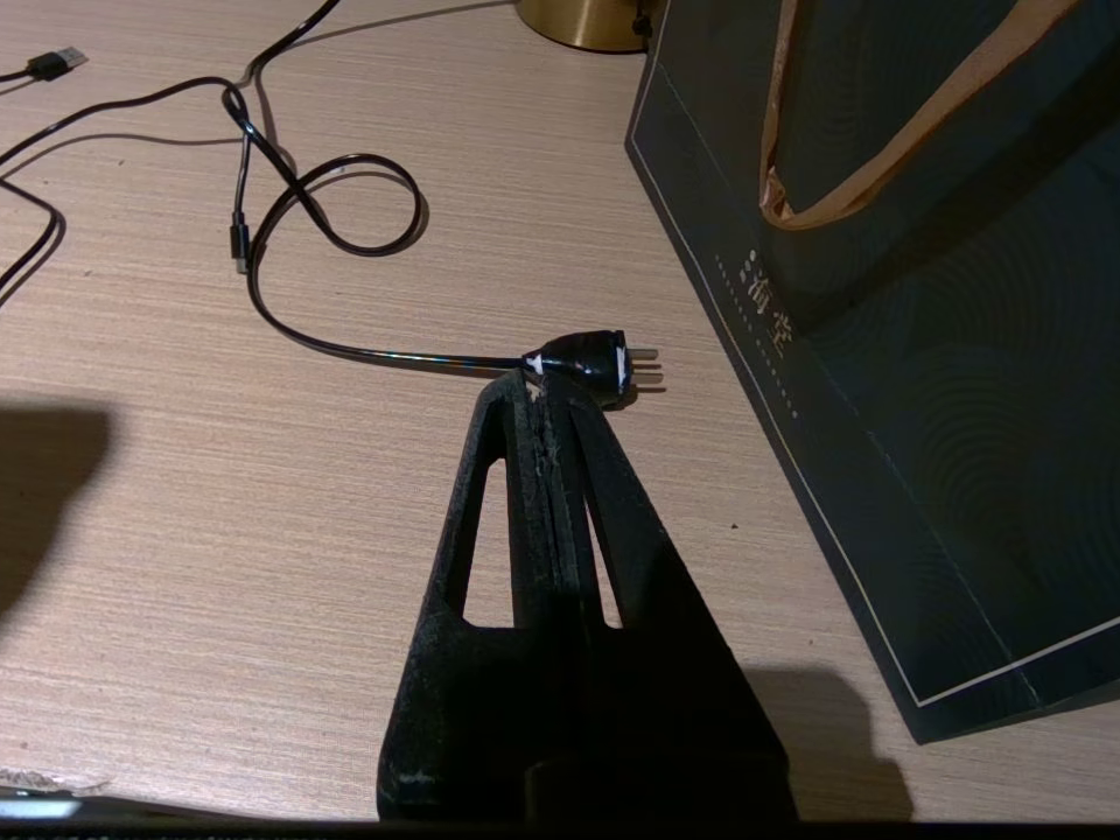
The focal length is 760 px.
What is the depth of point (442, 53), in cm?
46.3
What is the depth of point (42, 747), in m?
0.247
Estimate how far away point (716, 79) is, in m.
0.317
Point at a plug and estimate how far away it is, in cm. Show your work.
Position in the image: (50, 65)
Edge pixels: (29, 74), (82, 53)
Size in the image = √((82 - 29)² + (74 - 53)²) = 57 px
Physical size ≈ 3.3 cm
Depth = focal length × physical size / size in the image = 760 × 3.3 / 57 = 44.0 cm
